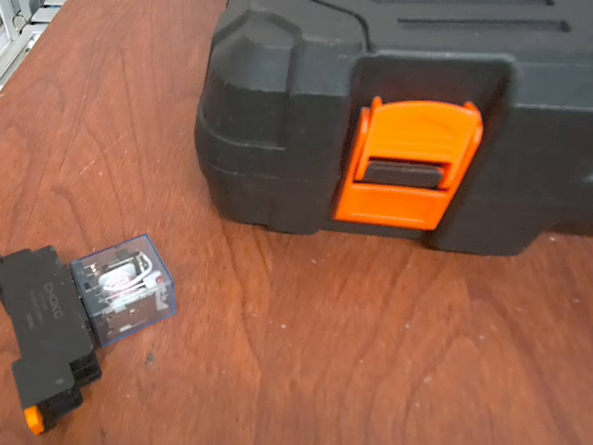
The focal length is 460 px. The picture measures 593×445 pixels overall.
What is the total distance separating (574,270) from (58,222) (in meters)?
0.222

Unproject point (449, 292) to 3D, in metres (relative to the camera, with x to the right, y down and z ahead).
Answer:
(0.056, 0.027, 0.209)

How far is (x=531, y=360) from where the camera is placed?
0.639ft

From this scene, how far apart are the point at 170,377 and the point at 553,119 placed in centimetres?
14.4

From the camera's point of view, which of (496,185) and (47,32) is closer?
(496,185)

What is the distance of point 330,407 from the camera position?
169 millimetres

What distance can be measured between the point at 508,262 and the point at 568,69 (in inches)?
3.07

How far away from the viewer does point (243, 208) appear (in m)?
0.204

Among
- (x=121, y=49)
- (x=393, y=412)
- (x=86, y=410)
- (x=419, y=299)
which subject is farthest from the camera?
(x=121, y=49)

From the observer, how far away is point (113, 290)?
0.162 meters

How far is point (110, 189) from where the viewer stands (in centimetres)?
22.6

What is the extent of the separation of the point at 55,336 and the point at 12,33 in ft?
1.155

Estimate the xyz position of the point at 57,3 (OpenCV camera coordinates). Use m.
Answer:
(-0.218, -0.192, 0.394)

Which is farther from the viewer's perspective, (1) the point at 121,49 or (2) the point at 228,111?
(1) the point at 121,49

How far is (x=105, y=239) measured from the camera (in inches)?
8.02

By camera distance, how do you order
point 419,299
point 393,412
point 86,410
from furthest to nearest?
point 419,299 → point 393,412 → point 86,410

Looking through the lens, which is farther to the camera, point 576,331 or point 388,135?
point 576,331

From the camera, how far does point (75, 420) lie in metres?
0.148

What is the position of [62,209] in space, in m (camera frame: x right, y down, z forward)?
(-0.119, -0.007, 0.214)

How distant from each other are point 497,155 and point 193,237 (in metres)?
0.115

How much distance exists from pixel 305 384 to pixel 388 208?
70 mm

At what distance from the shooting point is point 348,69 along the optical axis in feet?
0.542

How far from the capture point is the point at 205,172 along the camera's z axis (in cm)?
19.5
